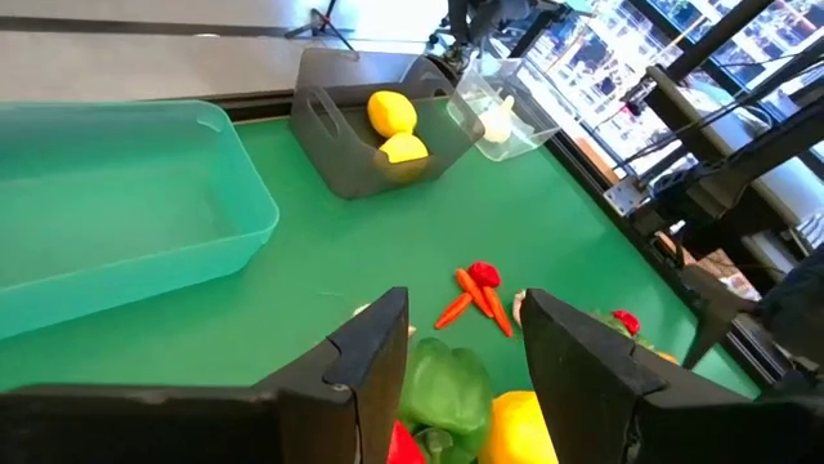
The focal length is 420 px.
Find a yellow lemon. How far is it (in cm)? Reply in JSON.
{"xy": [393, 116], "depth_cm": 49.0}
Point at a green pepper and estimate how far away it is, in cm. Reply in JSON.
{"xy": [447, 386], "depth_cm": 28.6}
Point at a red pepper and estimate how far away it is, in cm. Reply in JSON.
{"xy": [625, 316], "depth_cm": 52.6}
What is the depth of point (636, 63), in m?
2.858
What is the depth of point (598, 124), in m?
3.151
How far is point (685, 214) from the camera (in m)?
0.658
